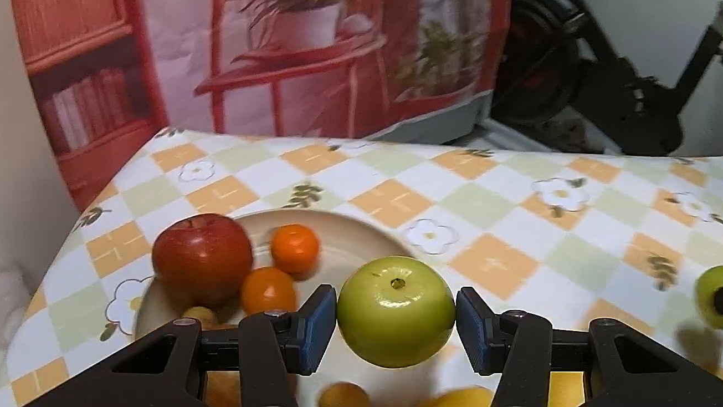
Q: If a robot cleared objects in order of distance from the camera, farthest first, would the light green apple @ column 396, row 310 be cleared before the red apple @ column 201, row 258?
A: no
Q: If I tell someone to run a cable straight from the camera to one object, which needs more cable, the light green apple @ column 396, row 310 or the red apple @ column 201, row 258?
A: the red apple
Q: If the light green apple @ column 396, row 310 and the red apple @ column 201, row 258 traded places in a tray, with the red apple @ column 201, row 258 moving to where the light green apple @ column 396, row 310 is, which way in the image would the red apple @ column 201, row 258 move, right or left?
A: right
